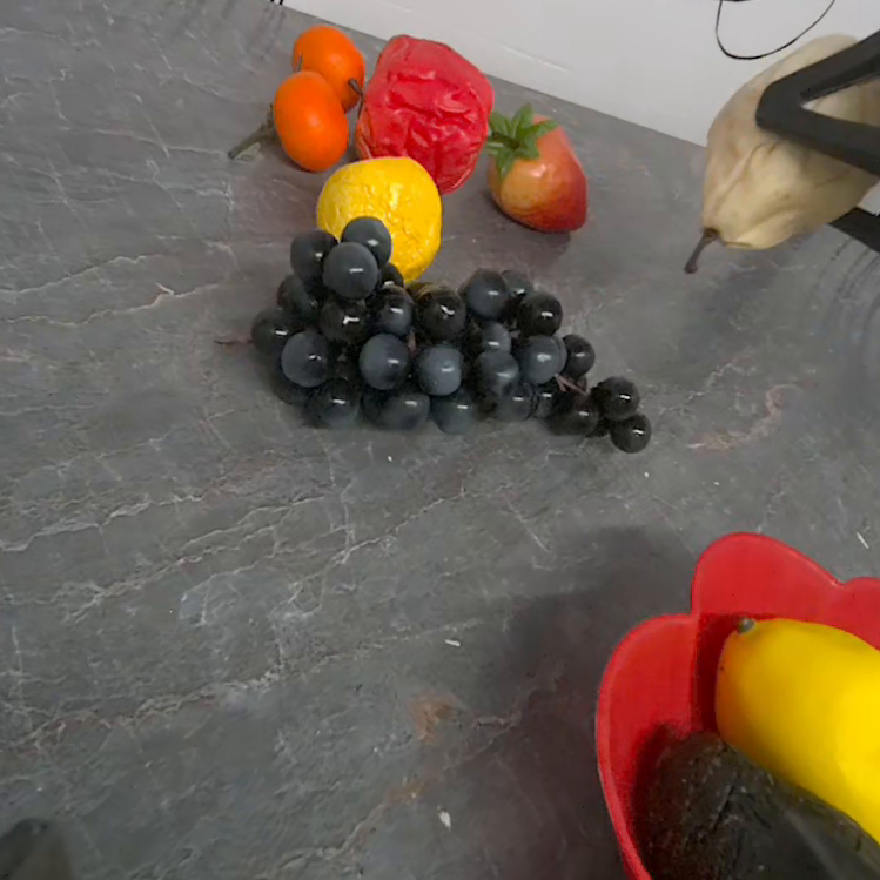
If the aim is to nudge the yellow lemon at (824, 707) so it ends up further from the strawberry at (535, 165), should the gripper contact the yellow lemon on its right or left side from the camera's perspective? left
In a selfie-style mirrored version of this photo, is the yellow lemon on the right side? no
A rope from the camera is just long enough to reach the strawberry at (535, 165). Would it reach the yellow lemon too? yes
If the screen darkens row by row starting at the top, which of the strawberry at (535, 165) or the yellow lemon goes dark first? the strawberry
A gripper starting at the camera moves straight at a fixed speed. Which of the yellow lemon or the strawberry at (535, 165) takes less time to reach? the yellow lemon
